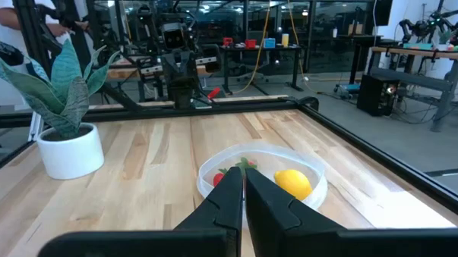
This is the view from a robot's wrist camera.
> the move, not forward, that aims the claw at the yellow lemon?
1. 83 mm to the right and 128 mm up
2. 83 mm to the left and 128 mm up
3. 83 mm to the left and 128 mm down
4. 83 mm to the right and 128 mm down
4.
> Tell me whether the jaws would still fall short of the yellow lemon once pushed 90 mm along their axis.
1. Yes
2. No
1.
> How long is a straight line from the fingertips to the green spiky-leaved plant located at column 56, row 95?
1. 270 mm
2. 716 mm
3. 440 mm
3.
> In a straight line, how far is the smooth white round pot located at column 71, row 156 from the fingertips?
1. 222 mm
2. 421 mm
2.
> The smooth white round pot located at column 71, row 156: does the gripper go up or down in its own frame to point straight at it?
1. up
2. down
2.
